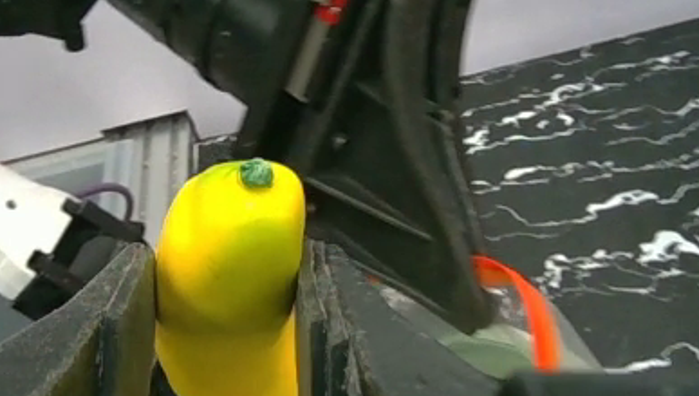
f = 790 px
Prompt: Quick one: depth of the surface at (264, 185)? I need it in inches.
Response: About 4.8 inches from the camera.

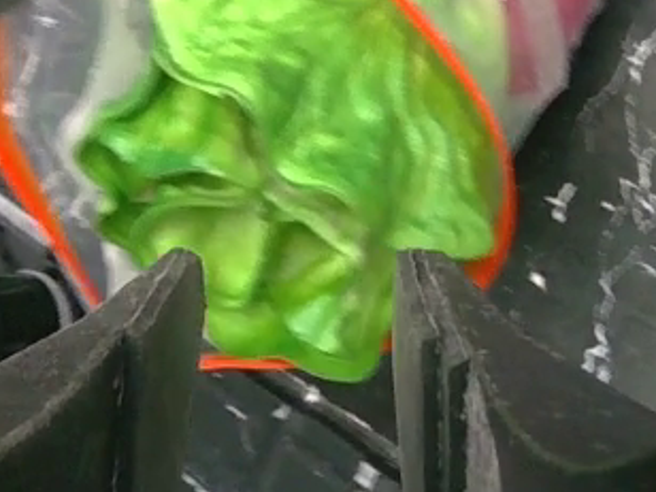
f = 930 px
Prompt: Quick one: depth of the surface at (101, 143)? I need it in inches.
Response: About 9.3 inches from the camera.

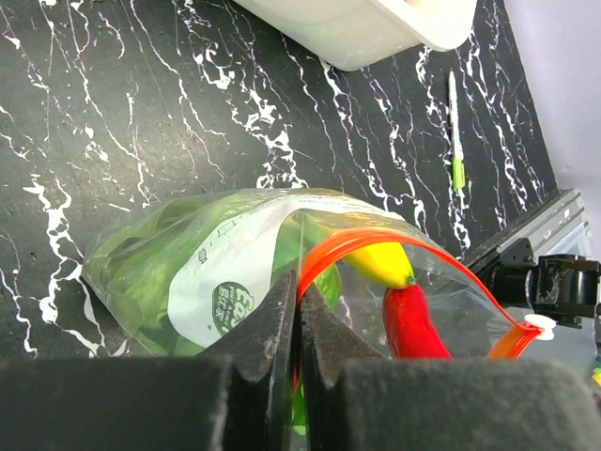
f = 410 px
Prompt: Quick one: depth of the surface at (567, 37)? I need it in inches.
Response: About 25.1 inches from the camera.

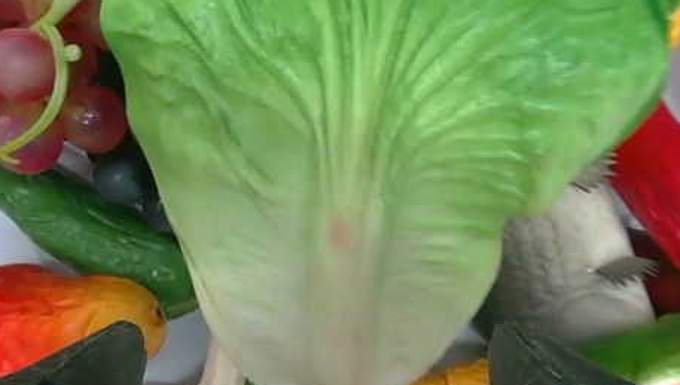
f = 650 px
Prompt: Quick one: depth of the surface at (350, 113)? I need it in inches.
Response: About 5.7 inches from the camera.

